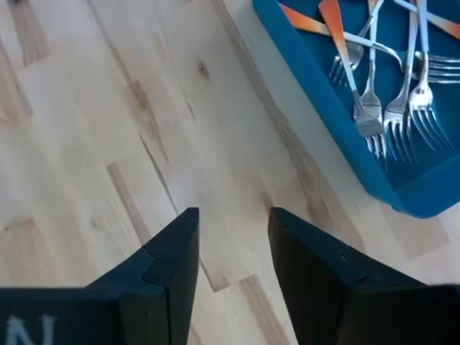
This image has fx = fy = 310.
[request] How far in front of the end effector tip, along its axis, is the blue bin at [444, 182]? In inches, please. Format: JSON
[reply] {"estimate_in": 5.5}
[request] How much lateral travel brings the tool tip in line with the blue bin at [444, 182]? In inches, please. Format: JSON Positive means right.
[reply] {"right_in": 7.1}
